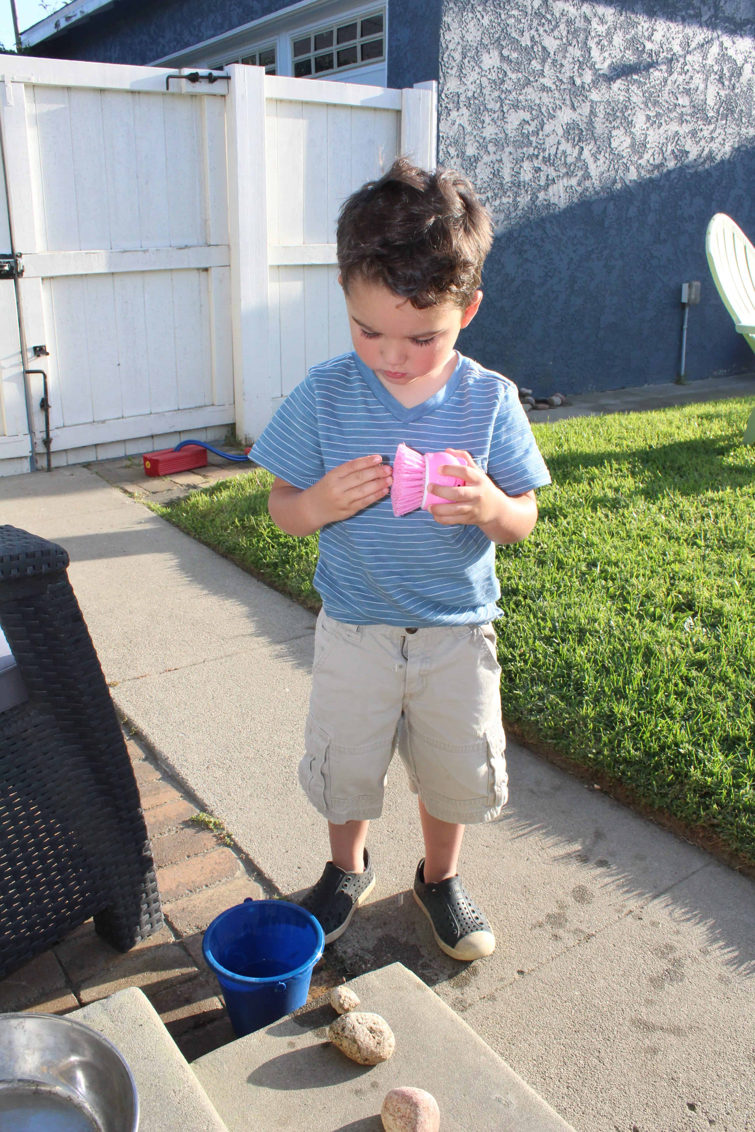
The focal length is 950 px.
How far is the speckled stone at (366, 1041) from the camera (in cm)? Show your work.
Opposite edges: (329, 1038), (395, 1038)
Physical size ≈ 10.8 cm
Size in the image = 395 - 329 = 66 px
Distance from the camera = focal length * physical size / size in the image = 950 * 10.8 / 66 = 155.5 cm
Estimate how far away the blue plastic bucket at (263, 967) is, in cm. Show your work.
Opposite edges: (246, 899), (291, 1012)
Physical size ≈ 23.2 cm
Size in the image = sqrt((291 - 246)^2 + (1012 - 899)^2) = 122 px
Distance from the camera = focal length * physical size / size in the image = 950 * 23.2 / 122 = 180.7 cm
